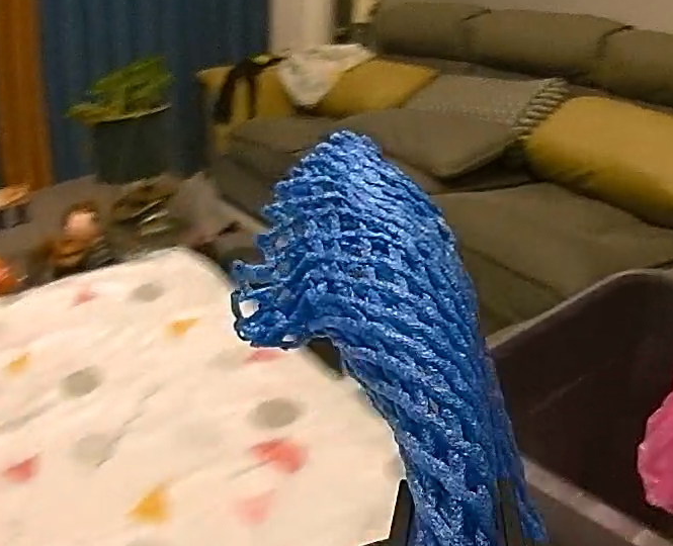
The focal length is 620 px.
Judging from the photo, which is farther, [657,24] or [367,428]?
[657,24]

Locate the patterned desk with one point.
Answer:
[109,464]

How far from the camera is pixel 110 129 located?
1236 millimetres

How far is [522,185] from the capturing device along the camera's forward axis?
1.724 m

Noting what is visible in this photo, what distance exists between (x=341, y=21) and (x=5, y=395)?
3228 millimetres

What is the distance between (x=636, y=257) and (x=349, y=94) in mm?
1499

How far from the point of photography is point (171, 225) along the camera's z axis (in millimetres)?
948

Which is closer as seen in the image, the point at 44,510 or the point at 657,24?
the point at 44,510

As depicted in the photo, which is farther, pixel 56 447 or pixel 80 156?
pixel 80 156

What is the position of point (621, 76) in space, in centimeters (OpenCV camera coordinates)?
(87.1, -65.3, 174.4)

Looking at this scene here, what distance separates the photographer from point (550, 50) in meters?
1.969

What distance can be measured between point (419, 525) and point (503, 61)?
7.608 ft

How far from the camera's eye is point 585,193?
5.339 ft

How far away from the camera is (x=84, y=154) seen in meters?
2.957

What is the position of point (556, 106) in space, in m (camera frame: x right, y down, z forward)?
(0.672, -0.544, 1.823)

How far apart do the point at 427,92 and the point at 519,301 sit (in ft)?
3.890

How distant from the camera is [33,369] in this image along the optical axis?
0.429 metres

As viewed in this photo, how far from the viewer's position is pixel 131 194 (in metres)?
0.962
